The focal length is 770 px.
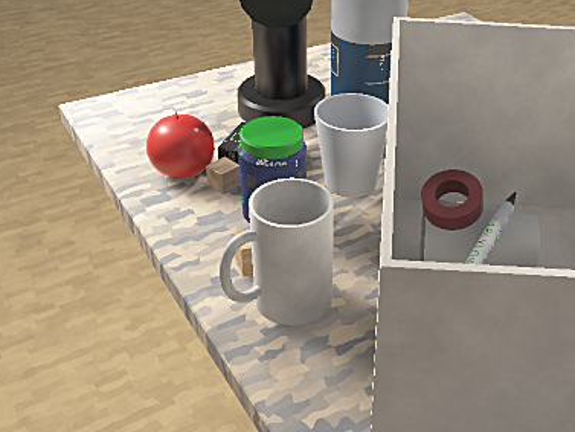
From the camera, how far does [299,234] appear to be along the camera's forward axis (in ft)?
2.155

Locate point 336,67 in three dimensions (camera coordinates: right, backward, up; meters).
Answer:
(0.058, -0.893, 0.174)

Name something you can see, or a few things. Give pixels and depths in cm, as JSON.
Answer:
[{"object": "cup", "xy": [351, 148], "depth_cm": 83.0}, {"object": "mug", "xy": [287, 252], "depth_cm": 66.9}]

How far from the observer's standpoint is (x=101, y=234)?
217.0 centimetres

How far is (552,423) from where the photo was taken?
0.512m

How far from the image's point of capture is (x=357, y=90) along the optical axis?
887mm

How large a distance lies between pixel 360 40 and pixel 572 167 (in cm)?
27.5

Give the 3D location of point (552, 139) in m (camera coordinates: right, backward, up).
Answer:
(0.286, -0.797, 0.082)

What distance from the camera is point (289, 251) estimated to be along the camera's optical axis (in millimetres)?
667

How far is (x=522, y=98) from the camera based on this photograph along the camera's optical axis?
774 millimetres

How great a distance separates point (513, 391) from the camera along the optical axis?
1.633ft

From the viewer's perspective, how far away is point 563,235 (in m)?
0.808
